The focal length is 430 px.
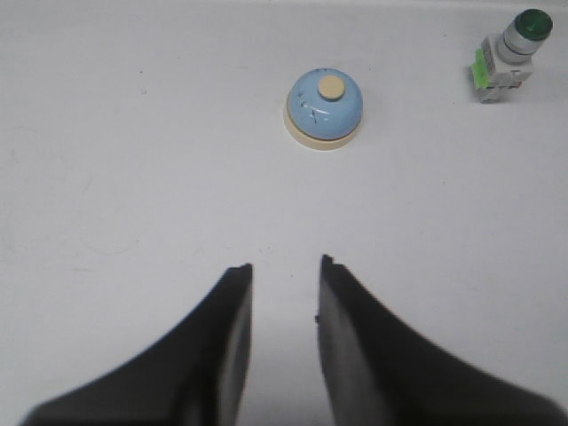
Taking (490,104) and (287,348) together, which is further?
(490,104)

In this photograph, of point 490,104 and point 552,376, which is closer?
point 552,376

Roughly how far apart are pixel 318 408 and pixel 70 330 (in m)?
0.17

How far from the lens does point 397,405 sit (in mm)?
61

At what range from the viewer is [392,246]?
1.074 ft

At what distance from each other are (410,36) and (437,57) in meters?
0.03

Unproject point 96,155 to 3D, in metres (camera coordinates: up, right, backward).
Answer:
(0.029, -0.144, -0.334)

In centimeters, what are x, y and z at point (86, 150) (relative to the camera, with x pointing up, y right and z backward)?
(3.3, -15.2, -33.5)

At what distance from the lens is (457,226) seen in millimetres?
336

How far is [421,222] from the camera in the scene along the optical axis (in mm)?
336

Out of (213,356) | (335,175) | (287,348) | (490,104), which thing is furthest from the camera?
(490,104)

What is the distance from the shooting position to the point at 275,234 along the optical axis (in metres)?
0.32

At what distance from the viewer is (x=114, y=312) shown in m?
0.30

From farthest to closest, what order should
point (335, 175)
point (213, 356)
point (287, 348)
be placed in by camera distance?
1. point (335, 175)
2. point (287, 348)
3. point (213, 356)

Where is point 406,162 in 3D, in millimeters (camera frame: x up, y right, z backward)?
(25, 98, -353)

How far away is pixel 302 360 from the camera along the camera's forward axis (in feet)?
0.97

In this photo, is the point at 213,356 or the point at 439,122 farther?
the point at 439,122

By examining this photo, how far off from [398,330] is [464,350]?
0.26 m

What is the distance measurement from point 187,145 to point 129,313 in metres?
0.13

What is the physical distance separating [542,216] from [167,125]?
30.3cm

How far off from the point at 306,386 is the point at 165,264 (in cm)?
12.8

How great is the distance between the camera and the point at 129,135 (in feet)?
1.12

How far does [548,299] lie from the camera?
32.0 centimetres
